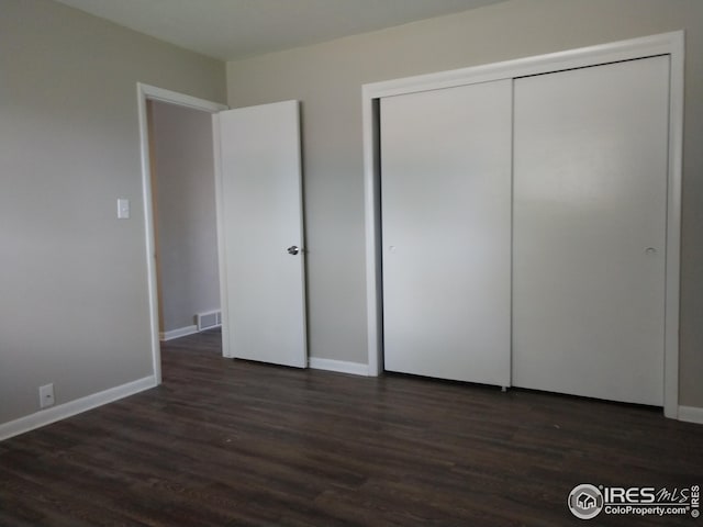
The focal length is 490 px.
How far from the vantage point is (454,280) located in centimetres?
329

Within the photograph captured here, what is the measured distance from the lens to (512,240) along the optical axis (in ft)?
10.2

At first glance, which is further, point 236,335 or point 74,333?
point 236,335

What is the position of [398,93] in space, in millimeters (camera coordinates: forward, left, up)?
(3371, -319, 1159)

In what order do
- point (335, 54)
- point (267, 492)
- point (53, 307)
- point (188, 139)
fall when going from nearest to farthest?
1. point (267, 492)
2. point (53, 307)
3. point (335, 54)
4. point (188, 139)

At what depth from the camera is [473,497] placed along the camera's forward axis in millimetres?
1993

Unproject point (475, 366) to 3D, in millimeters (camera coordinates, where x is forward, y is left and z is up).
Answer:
(3289, -823, -684)

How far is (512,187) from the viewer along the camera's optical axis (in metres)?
3.09

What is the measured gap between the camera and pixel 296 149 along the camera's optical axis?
368cm

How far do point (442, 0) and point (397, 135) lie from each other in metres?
0.86

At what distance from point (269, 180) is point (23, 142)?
5.29 feet

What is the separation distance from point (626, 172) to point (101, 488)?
3.10m

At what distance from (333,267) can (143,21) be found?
2.06 meters

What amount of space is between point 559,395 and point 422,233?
135 centimetres

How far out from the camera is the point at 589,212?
2896 mm

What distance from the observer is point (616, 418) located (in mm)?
2752

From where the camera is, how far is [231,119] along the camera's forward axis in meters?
3.93

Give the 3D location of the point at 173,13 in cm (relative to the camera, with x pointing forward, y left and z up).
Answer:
(306, 111, 155)

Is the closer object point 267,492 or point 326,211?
point 267,492

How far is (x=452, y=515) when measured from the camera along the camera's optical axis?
1879 mm

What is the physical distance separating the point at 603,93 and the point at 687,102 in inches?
16.2

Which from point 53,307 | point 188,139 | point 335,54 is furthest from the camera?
point 188,139

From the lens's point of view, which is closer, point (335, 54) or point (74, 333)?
point (74, 333)
